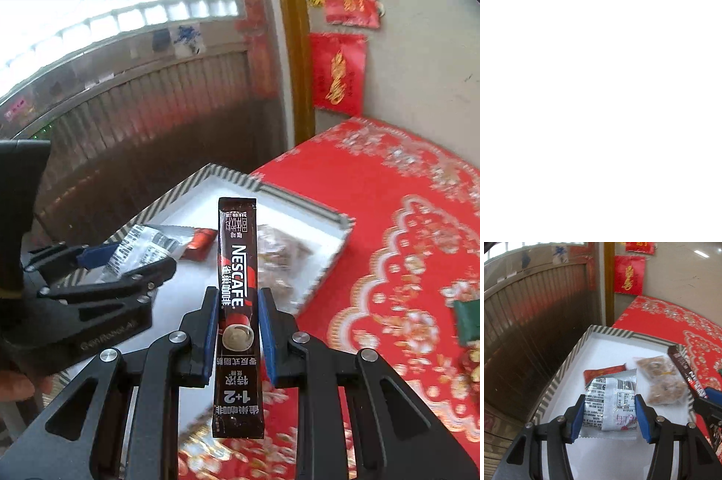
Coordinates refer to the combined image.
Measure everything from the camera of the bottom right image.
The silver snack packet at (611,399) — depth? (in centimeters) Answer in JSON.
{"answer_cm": 10.6}
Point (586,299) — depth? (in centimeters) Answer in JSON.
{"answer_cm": 50.7}
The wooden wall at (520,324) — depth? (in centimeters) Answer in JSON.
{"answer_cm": 24.5}
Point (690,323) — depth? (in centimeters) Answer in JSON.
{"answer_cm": 35.6}
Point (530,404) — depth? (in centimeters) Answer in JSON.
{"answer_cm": 34.2}
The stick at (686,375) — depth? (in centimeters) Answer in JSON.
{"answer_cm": 9.3}
